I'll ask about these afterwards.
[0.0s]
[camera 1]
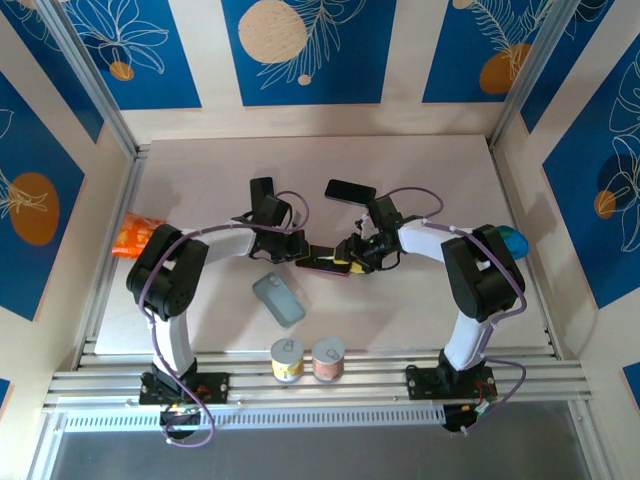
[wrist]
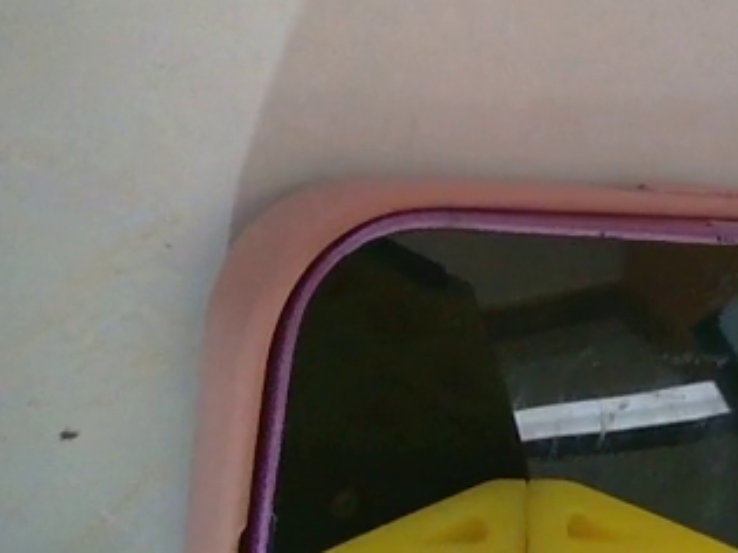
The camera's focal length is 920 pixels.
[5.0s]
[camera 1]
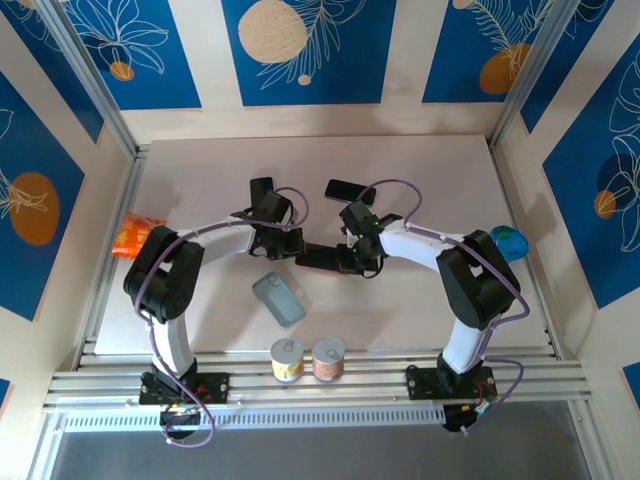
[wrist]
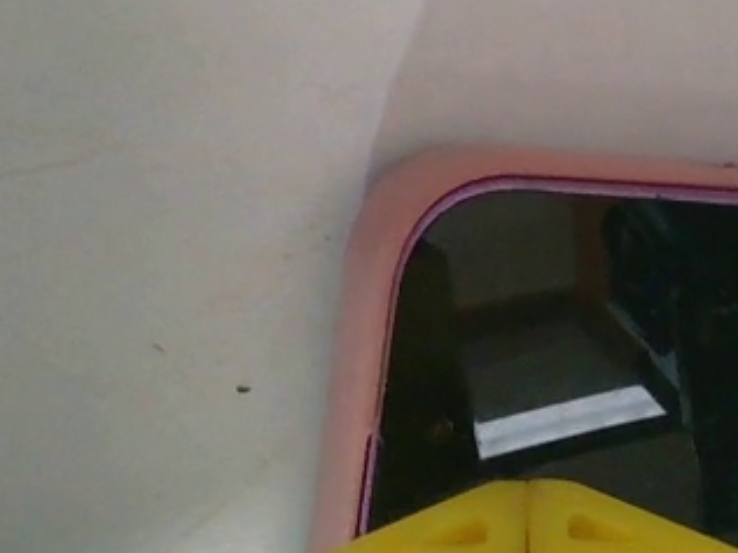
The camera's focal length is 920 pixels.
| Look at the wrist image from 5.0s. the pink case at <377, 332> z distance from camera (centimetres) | 9.7 |
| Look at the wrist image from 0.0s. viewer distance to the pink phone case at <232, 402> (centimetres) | 8.4 |
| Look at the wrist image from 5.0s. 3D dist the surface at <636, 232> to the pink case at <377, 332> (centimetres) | 3.2 |
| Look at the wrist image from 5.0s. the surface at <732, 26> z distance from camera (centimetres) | 11.4 |
